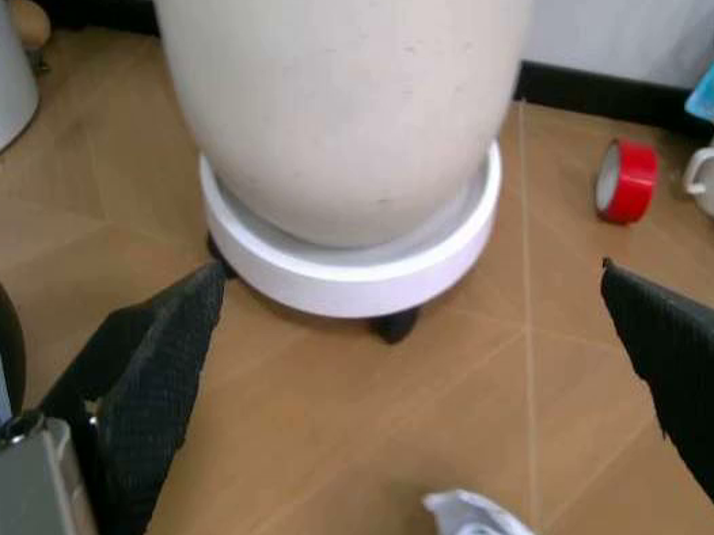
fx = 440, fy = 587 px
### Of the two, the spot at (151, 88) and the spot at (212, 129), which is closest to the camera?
spot at (212, 129)

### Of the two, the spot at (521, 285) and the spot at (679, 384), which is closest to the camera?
spot at (679, 384)

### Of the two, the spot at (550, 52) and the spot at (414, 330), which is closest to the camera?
spot at (414, 330)

